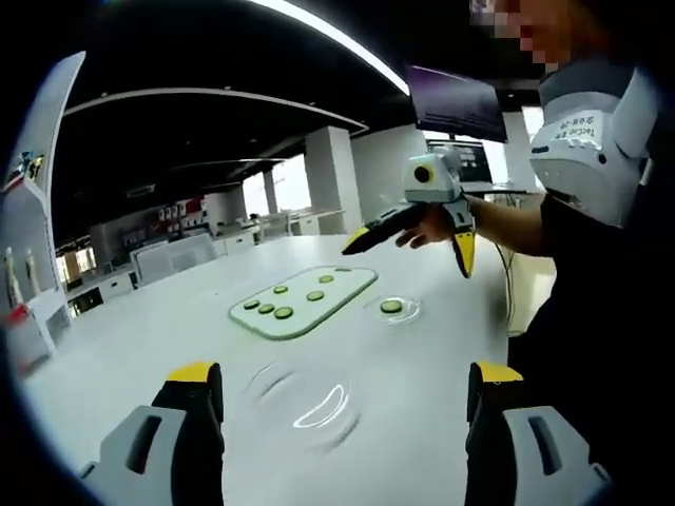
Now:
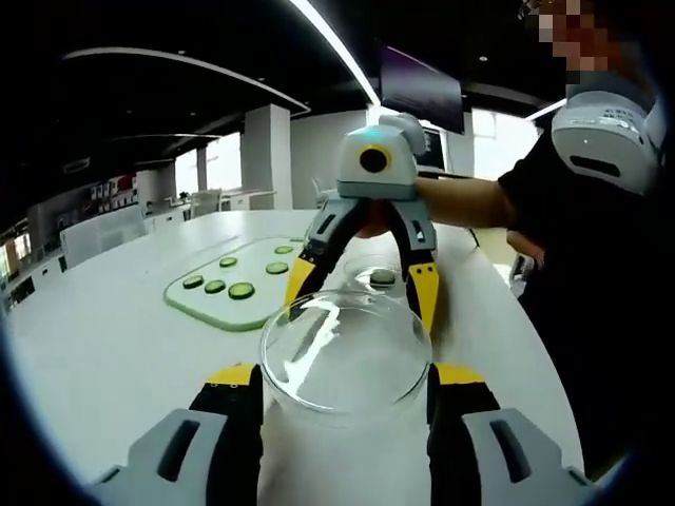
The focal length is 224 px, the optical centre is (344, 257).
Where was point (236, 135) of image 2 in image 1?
[300, 157]
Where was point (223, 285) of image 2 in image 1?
[272, 307]
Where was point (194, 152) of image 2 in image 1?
[260, 175]
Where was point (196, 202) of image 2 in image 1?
[265, 225]
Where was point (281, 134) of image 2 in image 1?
[342, 153]
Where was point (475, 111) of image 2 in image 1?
[525, 109]
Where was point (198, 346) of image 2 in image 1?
[248, 346]
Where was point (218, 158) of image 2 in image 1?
[285, 180]
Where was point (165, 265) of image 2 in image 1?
[232, 288]
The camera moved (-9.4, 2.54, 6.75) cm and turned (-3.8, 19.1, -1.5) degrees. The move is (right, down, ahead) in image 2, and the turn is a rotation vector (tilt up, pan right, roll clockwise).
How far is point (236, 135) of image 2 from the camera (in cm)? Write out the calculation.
In image 1: (300, 157)
Lens distortion: too large to triangulate
Depth ≈ 454.4 cm
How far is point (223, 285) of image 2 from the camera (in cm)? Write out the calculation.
In image 1: (272, 307)
Lens distortion: too large to triangulate
Depth ≈ 24.9 cm
